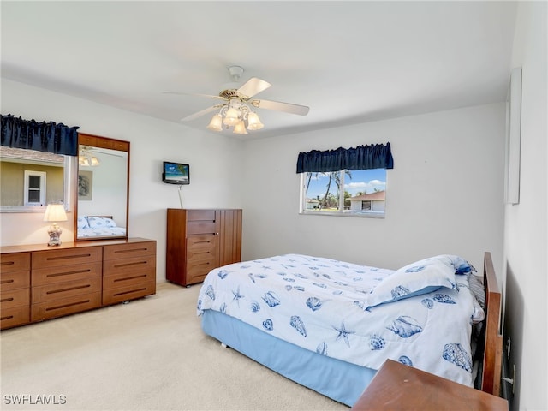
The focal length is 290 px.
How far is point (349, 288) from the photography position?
230cm

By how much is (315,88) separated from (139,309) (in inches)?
125

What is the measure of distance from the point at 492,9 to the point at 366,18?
756mm

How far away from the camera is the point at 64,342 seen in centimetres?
256

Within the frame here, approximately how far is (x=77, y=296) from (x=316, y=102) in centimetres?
346

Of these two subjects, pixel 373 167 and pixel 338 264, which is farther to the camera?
pixel 373 167

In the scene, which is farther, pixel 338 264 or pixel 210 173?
pixel 210 173

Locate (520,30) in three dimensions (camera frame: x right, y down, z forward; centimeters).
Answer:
(151, -108, 177)

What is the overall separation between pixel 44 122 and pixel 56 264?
1586 millimetres

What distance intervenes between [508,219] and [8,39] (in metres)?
4.41

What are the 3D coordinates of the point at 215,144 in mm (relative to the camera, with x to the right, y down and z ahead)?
(-1064, -1110, 5242)

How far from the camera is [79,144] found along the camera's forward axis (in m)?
3.57

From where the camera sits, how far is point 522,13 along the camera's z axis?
1615 millimetres

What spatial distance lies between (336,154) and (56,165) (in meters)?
3.71

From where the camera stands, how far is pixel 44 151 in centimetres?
327

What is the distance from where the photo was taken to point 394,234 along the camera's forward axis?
4035 mm

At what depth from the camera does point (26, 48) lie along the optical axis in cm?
239

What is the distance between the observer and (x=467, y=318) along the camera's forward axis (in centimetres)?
154

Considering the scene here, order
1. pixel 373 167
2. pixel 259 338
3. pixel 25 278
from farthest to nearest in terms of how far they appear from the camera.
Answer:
pixel 373 167, pixel 25 278, pixel 259 338

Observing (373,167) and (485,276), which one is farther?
(373,167)

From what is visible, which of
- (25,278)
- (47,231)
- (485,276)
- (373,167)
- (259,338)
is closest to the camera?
(485,276)

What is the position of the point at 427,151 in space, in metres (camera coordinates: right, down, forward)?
(2.01, -0.70, 3.78)

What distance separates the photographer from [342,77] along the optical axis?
2781 mm
